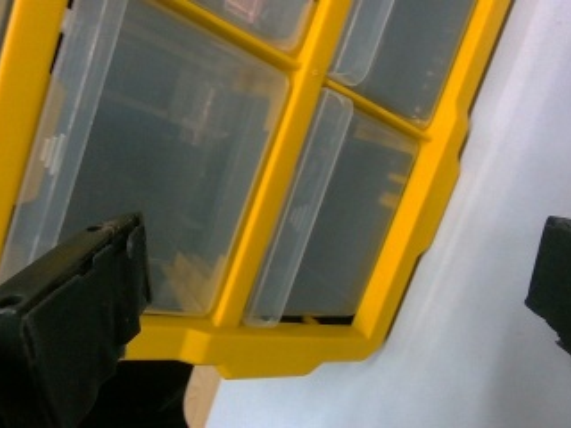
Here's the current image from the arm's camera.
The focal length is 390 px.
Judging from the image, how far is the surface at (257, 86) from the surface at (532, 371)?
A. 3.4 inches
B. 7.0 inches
B
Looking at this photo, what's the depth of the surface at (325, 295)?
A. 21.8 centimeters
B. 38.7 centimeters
A
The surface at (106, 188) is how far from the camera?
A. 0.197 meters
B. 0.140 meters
B
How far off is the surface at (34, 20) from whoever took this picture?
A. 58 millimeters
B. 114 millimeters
B
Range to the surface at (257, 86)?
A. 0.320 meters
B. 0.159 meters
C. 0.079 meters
B
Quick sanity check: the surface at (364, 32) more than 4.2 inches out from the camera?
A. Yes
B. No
A
